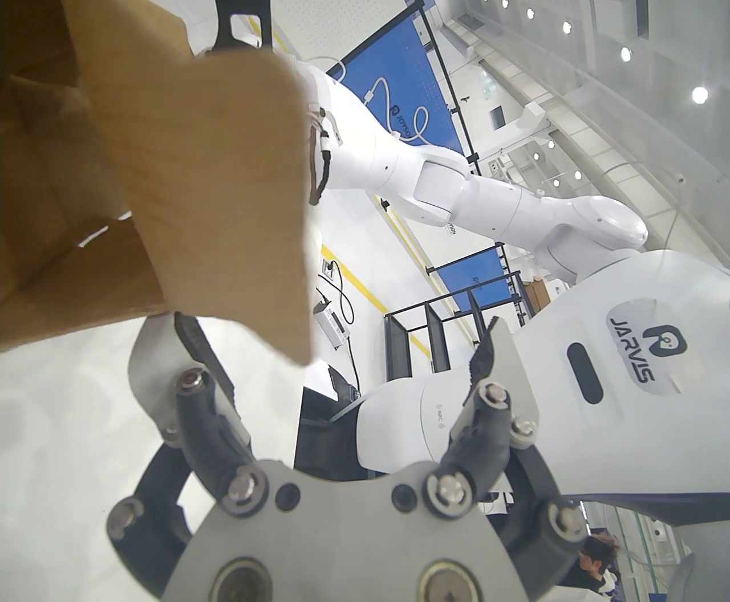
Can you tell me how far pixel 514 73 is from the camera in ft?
14.735

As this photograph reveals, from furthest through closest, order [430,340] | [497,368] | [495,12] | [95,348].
[495,12], [430,340], [95,348], [497,368]

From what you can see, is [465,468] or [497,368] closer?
[465,468]

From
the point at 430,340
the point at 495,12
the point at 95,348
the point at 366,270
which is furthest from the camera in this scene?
the point at 495,12

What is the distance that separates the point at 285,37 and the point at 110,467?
3.119 metres

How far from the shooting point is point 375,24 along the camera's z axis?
2093 millimetres

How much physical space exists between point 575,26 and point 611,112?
4.264 ft

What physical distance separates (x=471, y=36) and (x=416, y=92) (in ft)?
14.016

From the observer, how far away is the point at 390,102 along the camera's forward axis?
252.4 centimetres

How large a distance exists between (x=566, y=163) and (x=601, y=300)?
18.660 ft

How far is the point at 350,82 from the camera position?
7.959ft

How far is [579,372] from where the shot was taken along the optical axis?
11.77 inches

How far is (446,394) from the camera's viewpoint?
0.475m

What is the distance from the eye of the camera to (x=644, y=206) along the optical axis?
10.559 ft

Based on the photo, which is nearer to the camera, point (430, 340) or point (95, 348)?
point (95, 348)

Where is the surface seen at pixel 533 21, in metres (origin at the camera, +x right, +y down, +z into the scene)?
(2.923, -4.509, 3.860)

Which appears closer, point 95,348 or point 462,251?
point 95,348

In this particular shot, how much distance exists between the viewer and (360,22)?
2.085 m

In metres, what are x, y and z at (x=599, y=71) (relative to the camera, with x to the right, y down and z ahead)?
(3.451, -3.226, 3.338)

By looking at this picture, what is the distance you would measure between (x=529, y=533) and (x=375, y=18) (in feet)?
10.201

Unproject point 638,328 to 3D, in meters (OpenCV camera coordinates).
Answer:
(0.292, 0.023, 0.257)

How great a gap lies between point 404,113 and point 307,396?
2.852m

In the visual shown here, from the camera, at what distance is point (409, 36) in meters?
2.138
